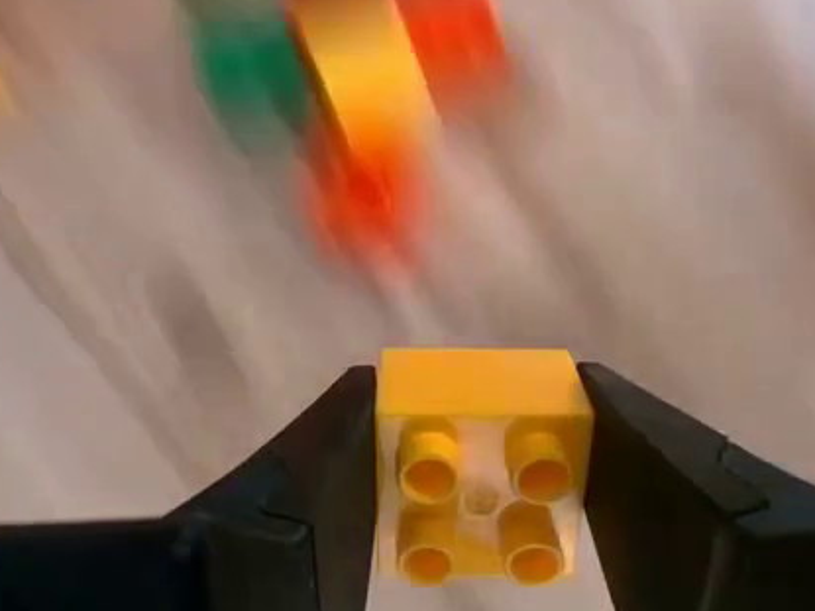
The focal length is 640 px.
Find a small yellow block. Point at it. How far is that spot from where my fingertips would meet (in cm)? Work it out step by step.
Where the fingertips would meet: pixel (484, 391), depth ≈ 10.9 cm
Small yellow block: pixel (482, 409), depth ≈ 9.0 cm
Forward = object depth - fingertip depth = 9.0 - 10.9 = -1.9 cm
Right of the fingertips ≈ -0.2 cm
Down from the fingertips ≈ -0.1 cm
Straight-line distance = √(forward² + right² + down²) = √((-1.9)² + (-0.2)² + (-0.1)²) = 1.9 cm
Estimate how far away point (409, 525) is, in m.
0.094
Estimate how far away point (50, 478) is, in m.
0.199
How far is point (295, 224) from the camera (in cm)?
21.6
